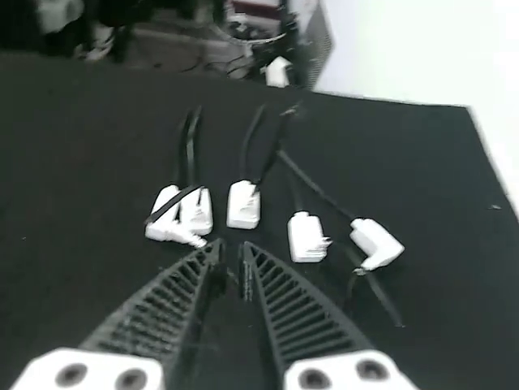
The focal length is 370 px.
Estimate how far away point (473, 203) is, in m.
0.477
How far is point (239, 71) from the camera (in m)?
1.398
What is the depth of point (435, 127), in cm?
53.3
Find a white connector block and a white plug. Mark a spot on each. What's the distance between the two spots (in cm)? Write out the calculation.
White connector block: pixel (244, 202), depth ≈ 40.2 cm
White plug: pixel (309, 244), depth ≈ 38.3 cm
Gap in the image plane ≈ 8.0 cm
Depth gap = 40.2 - 38.3 = 1.9 cm
Total distance = √(gap in the image plane² + depth gap²) = √(8.0² + 1.9²) = 8.2 cm
